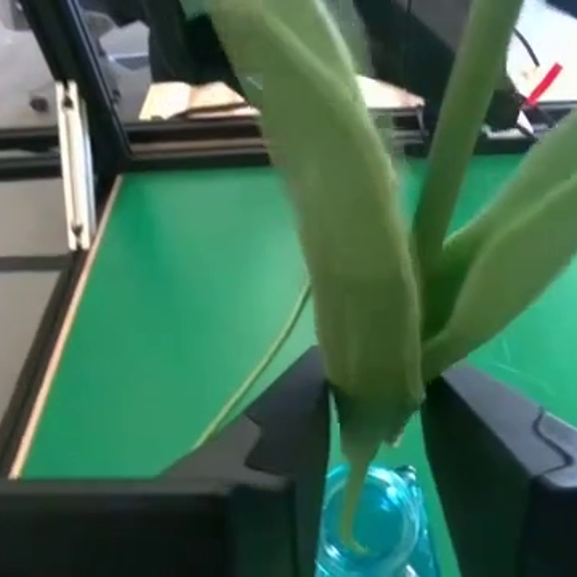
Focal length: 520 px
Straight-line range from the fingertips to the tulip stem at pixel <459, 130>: 53 millimetres.
